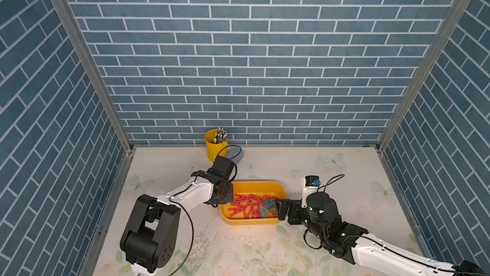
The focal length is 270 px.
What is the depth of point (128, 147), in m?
1.25
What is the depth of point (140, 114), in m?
1.13
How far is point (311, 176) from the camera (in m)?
0.74
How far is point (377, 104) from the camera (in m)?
1.11
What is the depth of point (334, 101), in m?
1.09
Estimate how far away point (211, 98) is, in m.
1.07
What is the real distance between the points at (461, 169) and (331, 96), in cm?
49.7
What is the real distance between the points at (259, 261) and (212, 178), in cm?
35.6
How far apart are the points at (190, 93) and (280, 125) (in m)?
0.41
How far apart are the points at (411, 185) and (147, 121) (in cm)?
112.5
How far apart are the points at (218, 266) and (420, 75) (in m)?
0.99
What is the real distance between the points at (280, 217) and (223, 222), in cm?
28.0
